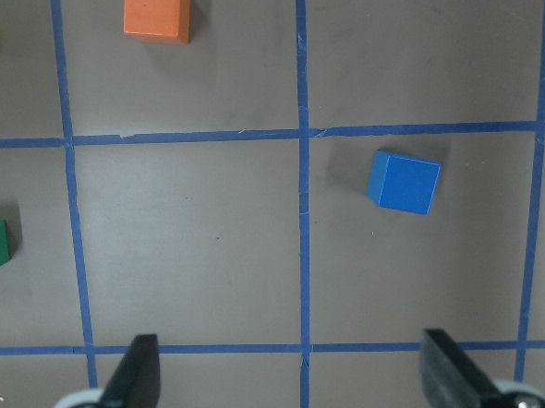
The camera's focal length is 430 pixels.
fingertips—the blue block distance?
Roughly 27.2 cm

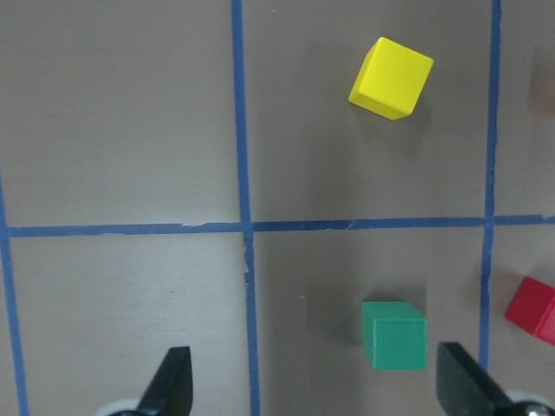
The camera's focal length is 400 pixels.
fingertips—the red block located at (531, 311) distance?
Roughly 32.1 cm

